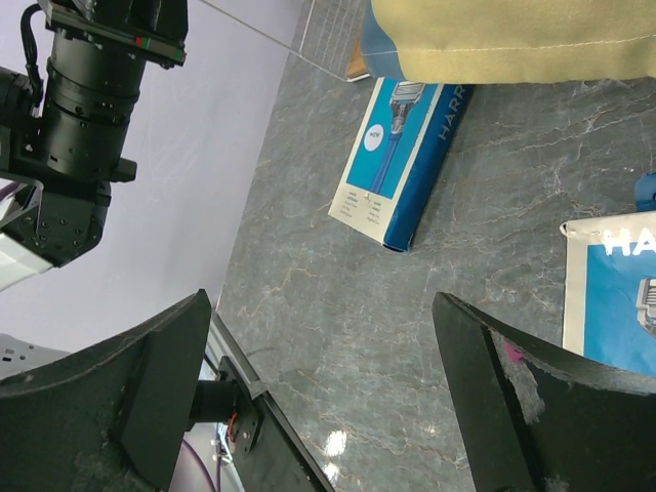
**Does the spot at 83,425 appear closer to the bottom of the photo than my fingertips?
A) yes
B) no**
A

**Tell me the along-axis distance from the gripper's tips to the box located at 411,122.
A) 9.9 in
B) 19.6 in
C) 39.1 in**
A

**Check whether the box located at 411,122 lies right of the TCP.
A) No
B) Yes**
B

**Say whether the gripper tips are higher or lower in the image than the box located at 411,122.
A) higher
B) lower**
B

